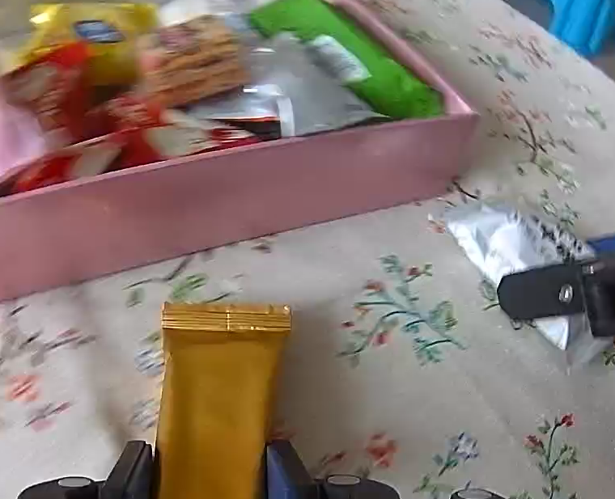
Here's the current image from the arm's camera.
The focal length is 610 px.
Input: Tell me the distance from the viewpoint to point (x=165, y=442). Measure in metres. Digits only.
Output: 0.144
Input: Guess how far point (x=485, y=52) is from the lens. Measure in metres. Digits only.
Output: 0.384
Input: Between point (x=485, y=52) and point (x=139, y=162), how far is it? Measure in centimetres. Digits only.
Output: 28.1
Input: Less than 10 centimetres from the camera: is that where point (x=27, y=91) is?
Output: no
